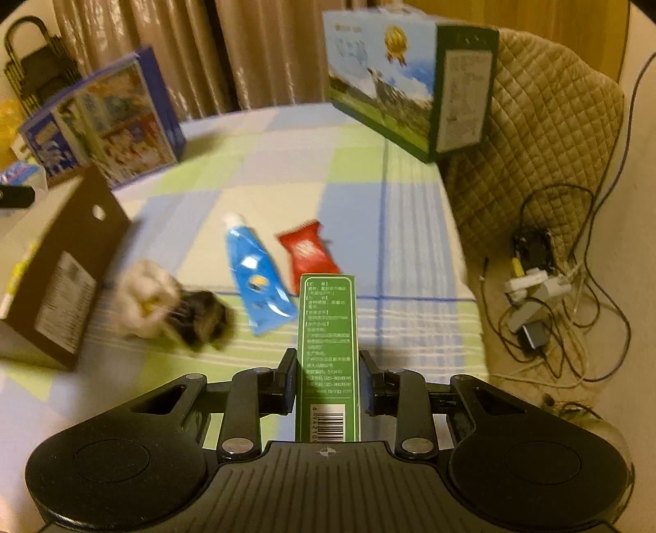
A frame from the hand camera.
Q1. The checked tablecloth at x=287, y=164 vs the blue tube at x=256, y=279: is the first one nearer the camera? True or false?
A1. false

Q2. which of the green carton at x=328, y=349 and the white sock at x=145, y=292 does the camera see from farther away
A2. the white sock

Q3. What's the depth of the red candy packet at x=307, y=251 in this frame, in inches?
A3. approx. 11.5 inches

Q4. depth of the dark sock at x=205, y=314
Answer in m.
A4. approx. 0.258 metres

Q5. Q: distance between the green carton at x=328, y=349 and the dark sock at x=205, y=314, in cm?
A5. approx. 16.4 centimetres

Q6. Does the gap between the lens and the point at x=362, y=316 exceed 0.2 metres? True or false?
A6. true

